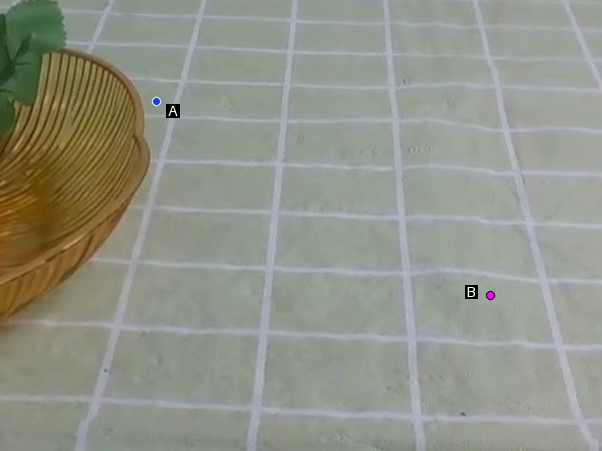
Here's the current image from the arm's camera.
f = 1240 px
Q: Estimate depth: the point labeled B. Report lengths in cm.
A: 43.4 cm
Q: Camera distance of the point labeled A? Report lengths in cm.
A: 56.4 cm
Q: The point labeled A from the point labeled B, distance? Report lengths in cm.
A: 20.2 cm
